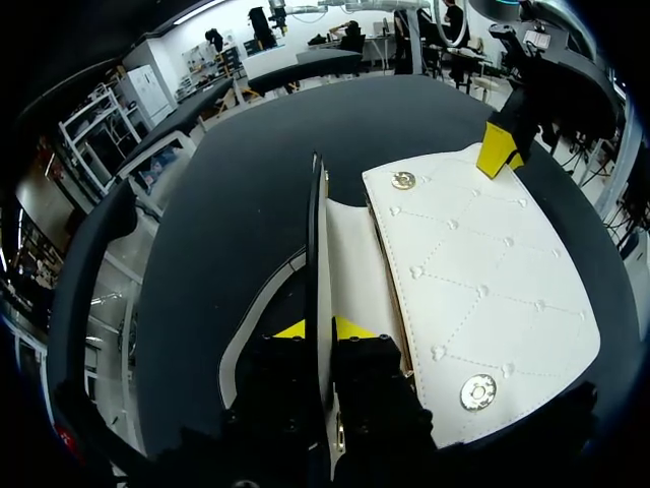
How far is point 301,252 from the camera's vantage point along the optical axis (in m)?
0.18

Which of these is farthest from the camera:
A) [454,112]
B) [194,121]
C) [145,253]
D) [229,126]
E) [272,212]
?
[145,253]

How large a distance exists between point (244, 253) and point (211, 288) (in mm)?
50

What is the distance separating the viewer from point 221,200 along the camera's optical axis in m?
0.27

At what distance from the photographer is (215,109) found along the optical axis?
12.046 feet

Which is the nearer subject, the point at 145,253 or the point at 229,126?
the point at 229,126

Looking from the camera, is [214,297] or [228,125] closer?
[214,297]

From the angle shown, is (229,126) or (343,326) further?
(229,126)

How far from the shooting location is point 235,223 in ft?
0.78

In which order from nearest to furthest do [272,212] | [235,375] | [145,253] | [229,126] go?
[235,375], [272,212], [229,126], [145,253]

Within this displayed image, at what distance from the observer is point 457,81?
130.0cm

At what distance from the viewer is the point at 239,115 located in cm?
50.6

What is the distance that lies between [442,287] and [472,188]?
0.272 ft

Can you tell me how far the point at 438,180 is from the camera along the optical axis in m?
0.14

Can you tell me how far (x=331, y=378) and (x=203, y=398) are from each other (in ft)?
0.46

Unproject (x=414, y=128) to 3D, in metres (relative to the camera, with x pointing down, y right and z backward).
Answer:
(-0.176, 0.140, -0.281)

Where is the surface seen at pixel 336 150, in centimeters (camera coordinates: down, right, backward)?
(-12.4, 1.6, -27.7)

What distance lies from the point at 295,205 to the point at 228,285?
0.11m

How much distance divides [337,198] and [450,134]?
21.8cm

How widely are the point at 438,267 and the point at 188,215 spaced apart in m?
0.32

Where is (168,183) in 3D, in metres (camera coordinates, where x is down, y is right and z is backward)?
(-0.810, -2.184, -2.340)

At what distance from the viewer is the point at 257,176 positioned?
0.28 meters

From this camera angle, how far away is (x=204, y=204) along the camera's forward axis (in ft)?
0.91
